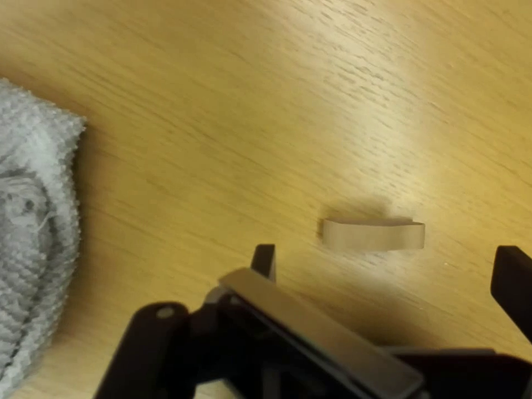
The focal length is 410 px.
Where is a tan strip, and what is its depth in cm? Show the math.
Position in the image: (375, 234)
Opposite edges: (322, 234), (424, 234)
Apparent span = 424 − 322 = 102 px
Physical span ≈ 5.4 cm
Depth = focal length × physical span / apparent span = 410 × 5.4 / 102 = 21.7 cm
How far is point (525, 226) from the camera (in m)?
0.240
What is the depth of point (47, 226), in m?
0.185
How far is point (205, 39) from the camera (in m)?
0.203
